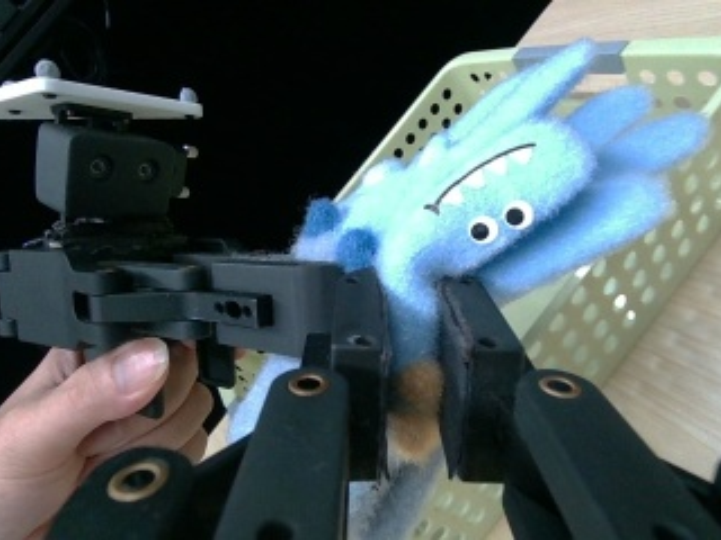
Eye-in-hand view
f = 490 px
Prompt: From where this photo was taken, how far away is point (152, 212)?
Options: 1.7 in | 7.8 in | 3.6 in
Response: 7.8 in

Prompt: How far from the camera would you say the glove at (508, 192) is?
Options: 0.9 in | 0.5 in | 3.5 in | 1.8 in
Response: 3.5 in

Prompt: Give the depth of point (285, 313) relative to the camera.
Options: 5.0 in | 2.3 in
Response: 5.0 in

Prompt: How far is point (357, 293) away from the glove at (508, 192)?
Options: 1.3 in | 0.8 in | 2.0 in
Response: 1.3 in

